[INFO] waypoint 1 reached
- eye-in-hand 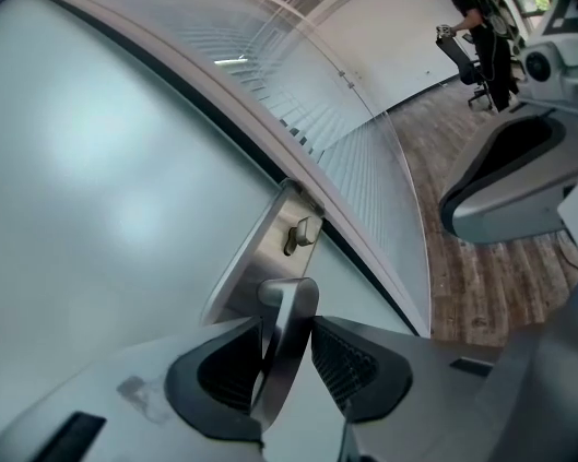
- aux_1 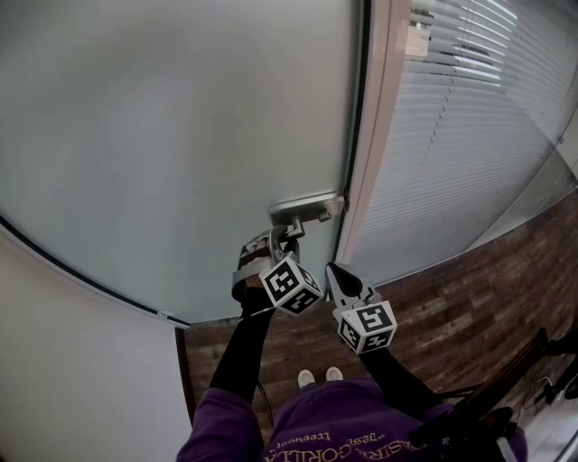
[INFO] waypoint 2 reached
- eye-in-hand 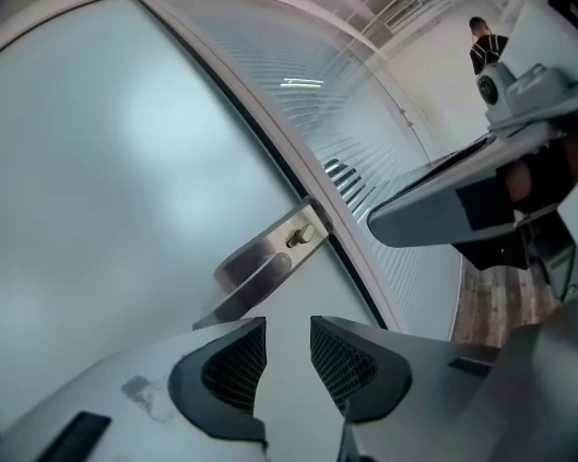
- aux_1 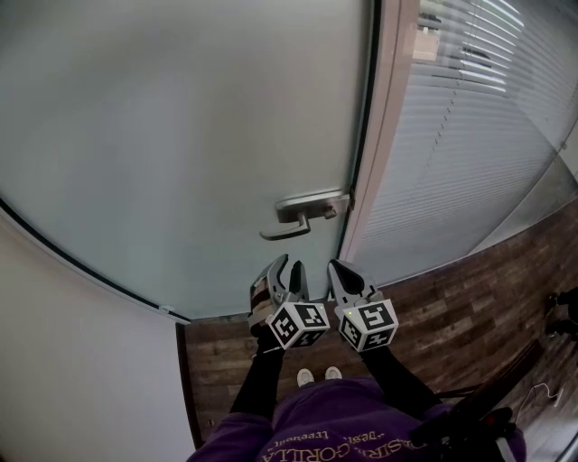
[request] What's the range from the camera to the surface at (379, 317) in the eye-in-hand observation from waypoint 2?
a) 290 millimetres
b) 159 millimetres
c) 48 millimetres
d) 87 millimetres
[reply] a
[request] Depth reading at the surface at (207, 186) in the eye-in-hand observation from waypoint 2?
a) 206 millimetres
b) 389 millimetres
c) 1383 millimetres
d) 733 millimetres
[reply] a
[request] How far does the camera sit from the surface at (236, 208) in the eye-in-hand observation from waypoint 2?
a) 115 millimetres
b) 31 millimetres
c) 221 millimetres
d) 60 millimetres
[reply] c
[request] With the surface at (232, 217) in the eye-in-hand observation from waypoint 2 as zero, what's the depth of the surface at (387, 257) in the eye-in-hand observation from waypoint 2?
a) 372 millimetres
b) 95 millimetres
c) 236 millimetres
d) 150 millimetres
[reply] d
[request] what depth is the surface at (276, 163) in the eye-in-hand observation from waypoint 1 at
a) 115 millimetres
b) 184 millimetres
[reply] b
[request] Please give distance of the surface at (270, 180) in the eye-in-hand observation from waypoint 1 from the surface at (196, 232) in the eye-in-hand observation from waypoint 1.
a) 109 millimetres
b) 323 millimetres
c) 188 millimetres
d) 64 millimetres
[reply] a
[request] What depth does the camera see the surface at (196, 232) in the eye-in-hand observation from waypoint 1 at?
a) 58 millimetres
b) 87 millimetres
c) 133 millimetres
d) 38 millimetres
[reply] c
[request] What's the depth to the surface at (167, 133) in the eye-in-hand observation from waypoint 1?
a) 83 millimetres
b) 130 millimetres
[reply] b
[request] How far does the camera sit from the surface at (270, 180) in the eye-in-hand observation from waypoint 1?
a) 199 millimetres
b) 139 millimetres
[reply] a
